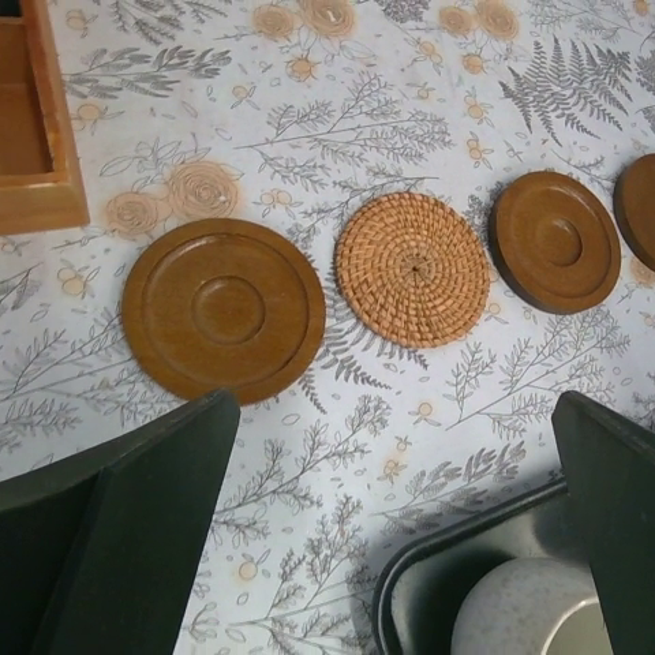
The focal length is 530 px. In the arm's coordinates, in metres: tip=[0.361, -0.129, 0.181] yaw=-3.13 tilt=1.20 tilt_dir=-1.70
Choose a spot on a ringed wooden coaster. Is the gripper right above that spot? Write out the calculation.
Ringed wooden coaster: pixel (223, 300)
Where the gripper would land: (295, 448)
Gap right in the picture ≈ -0.047 m
Gap up in the picture ≈ 0.080 m
Picture right, in the arm's axes = (cos(yaw), sin(yaw)) = (cos(-3.13), sin(-3.13)) = (-1.000, -0.012)
Picture up, in the arm's axes = (-sin(yaw), cos(yaw)) = (0.012, -1.000)
Move = gap right × picture right + gap up × picture up = -0.047 × (-1.000, -0.012) + 0.080 × (0.012, -1.000) = (0.048, -0.079) m
Target = tip + move = (0.361, -0.129) + (0.048, -0.079) = (0.409, -0.208) m
Distance to move = √(0.048² + (-0.079)²) = 0.092 m
Lined up (within 0.02 m)? 0.092 ≥ 0.02, so no
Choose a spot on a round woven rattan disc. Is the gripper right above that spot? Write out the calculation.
Round woven rattan disc: pixel (411, 265)
Where the gripper would land: (295, 448)
Gap right in the picture ≈ 0.065 m
Gap up in the picture ≈ 0.118 m
Picture right, in the arm's axes = (cos(yaw), sin(yaw)) = (cos(-3.13), sin(-3.13)) = (-1.000, -0.012)
Picture up, in the arm's axes = (-sin(yaw), cos(yaw)) = (0.012, -1.000)
Move = gap right × picture right + gap up × picture up = 0.065 × (-1.000, -0.012) + 0.118 × (0.012, -1.000) = (-0.064, -0.119) m
Target = tip + move = (0.361, -0.129) + (-0.064, -0.119) = (0.297, -0.248) m
Distance to move = √((-0.064)² + (-0.119)²) = 0.135 m
Lined up (within 0.02 m)? 0.135 ≥ 0.02, so no
